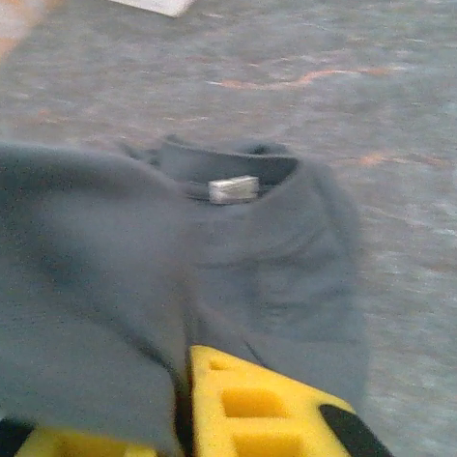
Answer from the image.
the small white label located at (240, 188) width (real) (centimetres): 1.6
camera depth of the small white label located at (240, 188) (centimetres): 25.5
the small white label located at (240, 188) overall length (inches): 1.3
